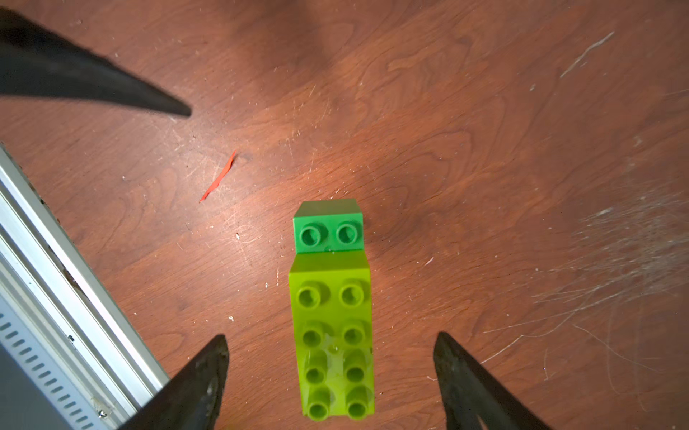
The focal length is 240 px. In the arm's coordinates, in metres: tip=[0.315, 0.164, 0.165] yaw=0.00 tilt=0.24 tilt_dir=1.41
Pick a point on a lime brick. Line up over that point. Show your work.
Lime brick: pixel (331, 347)
Spot straight below the gripper: (333, 339)
Gap right in the picture ≈ -0.001 m
Gap up in the picture ≈ -0.004 m
Picture right, in the arm's axes = (cos(yaw), sin(yaw)) = (cos(0.00), sin(0.00)) = (1.000, 0.000)
Picture up, in the arm's axes = (-sin(yaw), cos(yaw)) = (0.000, 1.000)
Move = gap right × picture right + gap up × picture up = -0.001 × (1.000, 0.000) + (-0.004) × (0.000, 1.000) = (-0.001, -0.004) m
Target = tip + move = (0.315, 0.164) + (-0.001, -0.004) = (0.314, 0.160) m
Length of the move = √((-0.001)² + (-0.004)²) = 0.004 m
Lined up to begin with (within 0.02 m)? 0.004 < 0.02, so yes
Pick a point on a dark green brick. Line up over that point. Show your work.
Dark green brick: pixel (328, 231)
Spot straight below the gripper: (333, 339)
Gap right in the picture ≈ -0.002 m
Gap up in the picture ≈ 0.037 m
Picture right, in the arm's axes = (cos(yaw), sin(yaw)) = (cos(0.00), sin(0.00)) = (1.000, 0.000)
Picture up, in the arm's axes = (-sin(yaw), cos(yaw)) = (0.000, 1.000)
Move = gap right × picture right + gap up × picture up = -0.002 × (1.000, 0.000) + 0.037 × (0.000, 1.000) = (-0.002, 0.037) m
Target = tip + move = (0.315, 0.164) + (-0.002, 0.037) = (0.313, 0.201) m
Length of the move = √((-0.002)² + 0.037²) = 0.037 m
Lined up to begin with (within 0.02 m)? 0.037 ≥ 0.02, so no
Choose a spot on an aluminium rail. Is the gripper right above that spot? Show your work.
Aluminium rail: pixel (56, 278)
Spot straight below the gripper: (333, 339)
Gap right in the picture ≈ -0.293 m
Gap up in the picture ≈ -0.055 m (as if seen from straight overhead; perspective puts the point's pixel above the landing spot)
Picture right, in the arm's axes = (cos(yaw), sin(yaw)) = (cos(0.00), sin(0.00)) = (1.000, 0.000)
Picture up, in the arm's axes = (-sin(yaw), cos(yaw)) = (0.000, 1.000)
Move = gap right × picture right + gap up × picture up = -0.293 × (1.000, 0.000) + (-0.055) × (0.000, 1.000) = (-0.293, -0.055) m
Target = tip + move = (0.315, 0.164) + (-0.293, -0.055) = (0.022, 0.109) m
Length of the move = √((-0.293)² + (-0.055)²) = 0.298 m
Lined up (within 0.02 m)? 0.298 ≥ 0.02, so no
